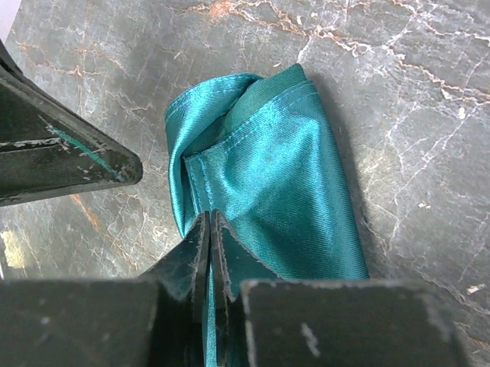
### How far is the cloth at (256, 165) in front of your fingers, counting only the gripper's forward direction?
around 0.014 m

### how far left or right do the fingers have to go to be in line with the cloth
0.019 m right

